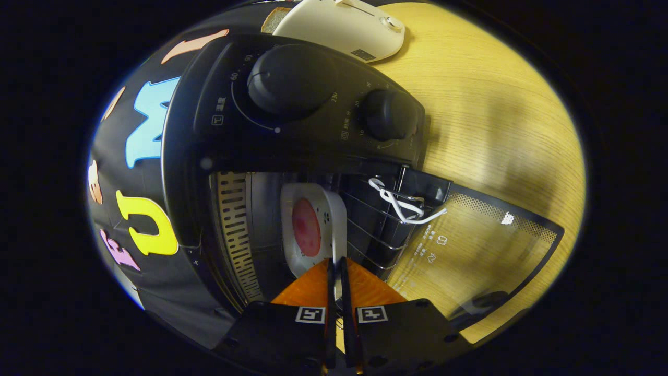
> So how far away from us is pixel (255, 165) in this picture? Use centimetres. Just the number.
6.8
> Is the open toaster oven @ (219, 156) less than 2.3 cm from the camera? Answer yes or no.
No
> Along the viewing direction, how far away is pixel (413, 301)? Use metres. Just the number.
0.060
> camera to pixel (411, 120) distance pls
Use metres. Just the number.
0.089
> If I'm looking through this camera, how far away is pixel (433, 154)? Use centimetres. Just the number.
13.7
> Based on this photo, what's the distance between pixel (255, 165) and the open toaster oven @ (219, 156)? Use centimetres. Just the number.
1.8
